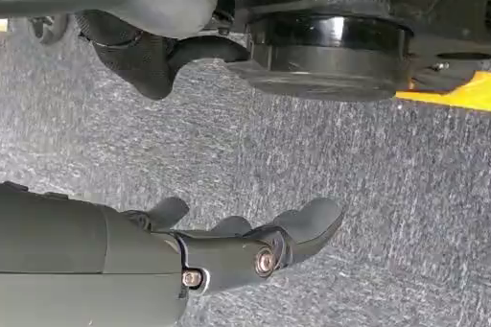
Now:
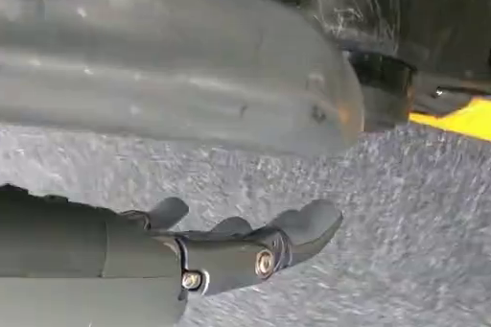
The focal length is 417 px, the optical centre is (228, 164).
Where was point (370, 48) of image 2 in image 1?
[362, 11]
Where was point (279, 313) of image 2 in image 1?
[301, 306]
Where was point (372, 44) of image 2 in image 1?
[364, 7]
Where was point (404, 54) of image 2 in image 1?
[397, 15]
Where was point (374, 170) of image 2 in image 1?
[383, 154]
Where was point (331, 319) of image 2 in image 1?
[354, 308]
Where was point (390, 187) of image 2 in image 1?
[401, 169]
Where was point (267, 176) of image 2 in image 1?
[276, 171]
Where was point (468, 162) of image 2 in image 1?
[478, 136]
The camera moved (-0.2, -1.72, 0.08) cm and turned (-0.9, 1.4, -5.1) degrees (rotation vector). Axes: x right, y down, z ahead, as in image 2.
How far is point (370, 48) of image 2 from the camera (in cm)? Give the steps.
Same point in image 1: (362, 11)
Lens distortion: small
Corrected for the turn = (362, 11) rotated by (0.9, -1.4, 5.1) degrees = (365, 17)
Shift in y = 17 − 48 = -31 px
Pixels from centre = 17 − 164 = -147 px
Depth = (focal length × move down − pixels from centre × move ahead) ÷ shift = (417 × (-1.72) − (-147) × 0.08) ÷ (-31) = (-717.24 − (-11.76)) ÷ (-31) = -705.48 ÷ (-31) = 22.8 cm
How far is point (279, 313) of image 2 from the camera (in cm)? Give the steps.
Same point in image 1: (301, 306)
Lens distortion: small
Corrected for the turn = (301, 306) rotated by (0.9, -1.4, 5.1) degrees = (278, 304)
Shift in y = 304 − 313 = -9 px, too small to triangulate
Estimated depth ≈ 87.4 cm
